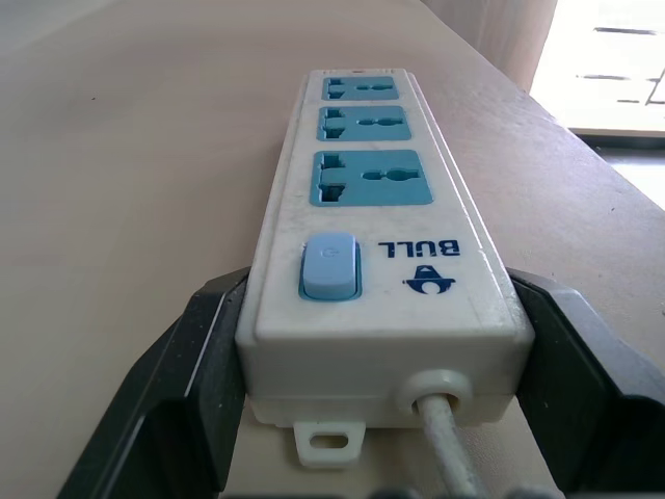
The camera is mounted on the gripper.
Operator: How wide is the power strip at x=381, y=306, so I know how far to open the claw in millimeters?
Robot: ~58 millimeters.
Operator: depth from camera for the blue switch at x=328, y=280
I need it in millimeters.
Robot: ~81 millimeters.
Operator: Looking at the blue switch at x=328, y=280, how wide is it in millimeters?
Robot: ~11 millimeters.
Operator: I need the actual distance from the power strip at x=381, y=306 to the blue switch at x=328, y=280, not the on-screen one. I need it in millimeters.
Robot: ~12 millimeters.
